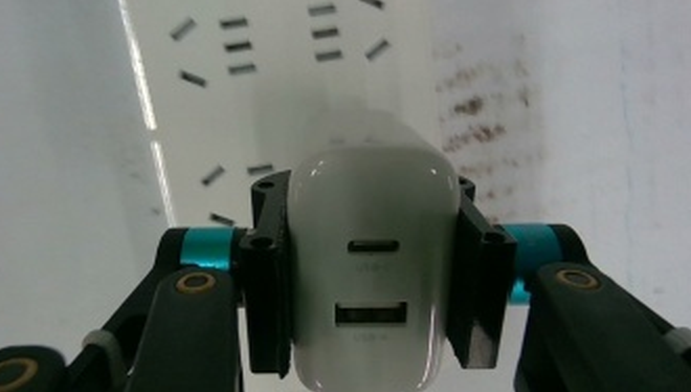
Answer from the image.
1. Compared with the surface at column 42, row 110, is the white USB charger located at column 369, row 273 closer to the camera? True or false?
true
